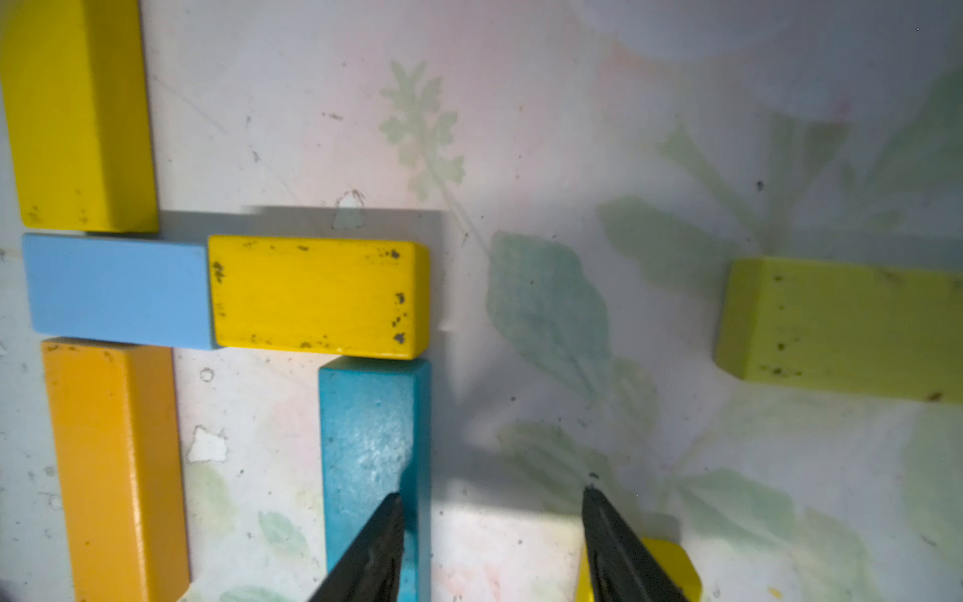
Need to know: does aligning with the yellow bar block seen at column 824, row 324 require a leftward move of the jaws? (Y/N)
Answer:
N
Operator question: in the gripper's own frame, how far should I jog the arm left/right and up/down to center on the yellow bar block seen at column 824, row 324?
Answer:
right 3.2 in and up 1.9 in
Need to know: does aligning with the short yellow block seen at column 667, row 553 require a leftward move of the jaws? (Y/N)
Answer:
N
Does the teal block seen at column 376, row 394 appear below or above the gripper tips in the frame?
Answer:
above
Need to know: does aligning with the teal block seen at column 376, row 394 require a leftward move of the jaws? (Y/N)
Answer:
Y
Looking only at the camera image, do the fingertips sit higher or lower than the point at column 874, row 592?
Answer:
higher
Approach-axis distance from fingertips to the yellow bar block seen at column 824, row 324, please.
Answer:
0.3 in
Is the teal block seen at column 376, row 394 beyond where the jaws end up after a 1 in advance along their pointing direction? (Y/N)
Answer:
N
